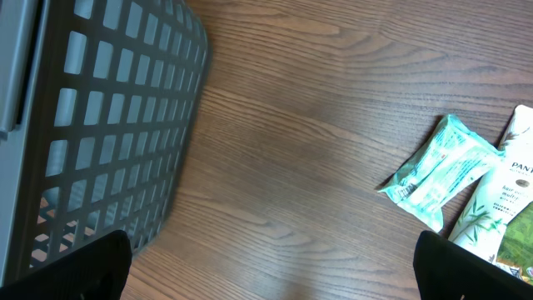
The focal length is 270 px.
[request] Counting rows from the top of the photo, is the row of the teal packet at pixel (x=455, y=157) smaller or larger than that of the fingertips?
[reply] smaller
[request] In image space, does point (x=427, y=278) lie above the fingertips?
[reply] nope
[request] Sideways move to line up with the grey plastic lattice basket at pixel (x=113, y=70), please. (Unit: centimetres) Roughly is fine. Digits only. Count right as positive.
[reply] -12
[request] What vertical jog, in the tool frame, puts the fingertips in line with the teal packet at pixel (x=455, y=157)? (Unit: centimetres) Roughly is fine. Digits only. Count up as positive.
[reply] -7
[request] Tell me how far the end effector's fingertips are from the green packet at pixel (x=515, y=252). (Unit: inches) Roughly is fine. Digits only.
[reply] 14
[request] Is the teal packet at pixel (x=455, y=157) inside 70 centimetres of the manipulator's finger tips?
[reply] yep
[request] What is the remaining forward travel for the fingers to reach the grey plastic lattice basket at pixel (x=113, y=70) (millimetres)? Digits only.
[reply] 140
